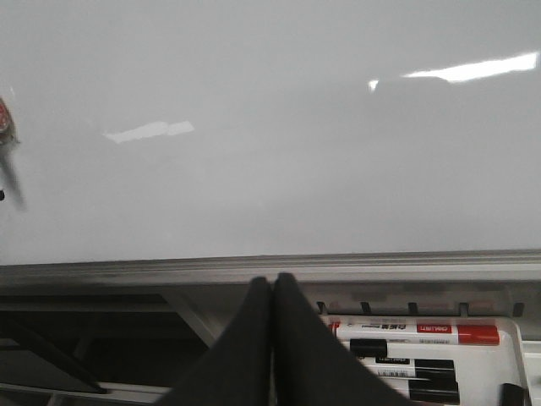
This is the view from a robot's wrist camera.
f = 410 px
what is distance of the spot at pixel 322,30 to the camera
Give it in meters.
The depth is 0.244 meters.
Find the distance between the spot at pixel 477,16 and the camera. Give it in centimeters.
About 22.3 centimeters.
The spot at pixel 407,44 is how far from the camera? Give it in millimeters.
Approximately 235 millimeters.
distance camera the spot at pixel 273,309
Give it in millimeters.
Depth: 94 millimeters.
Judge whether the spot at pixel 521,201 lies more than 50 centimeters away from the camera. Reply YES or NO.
NO
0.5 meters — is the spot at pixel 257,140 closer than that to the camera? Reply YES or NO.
YES
